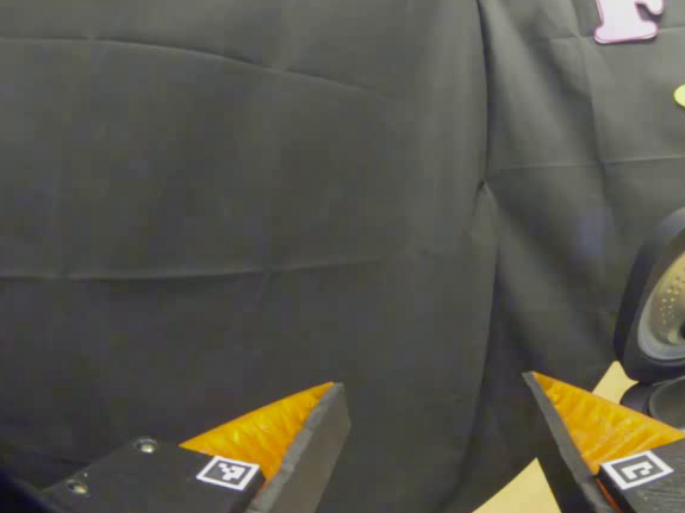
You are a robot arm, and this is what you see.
* **point (x=518, y=136) depth (from camera):** 87.7 centimeters
* **depth at point (x=390, y=166):** 78.7 centimeters
* **point (x=641, y=405) to point (x=581, y=175) dist:** 66.5 centimeters
* **point (x=641, y=405) vs point (x=581, y=175) nearer:** point (x=641, y=405)
* **point (x=325, y=67) observed depth:** 68.3 centimeters
* **point (x=491, y=244) vs point (x=159, y=48) farther:** point (x=491, y=244)
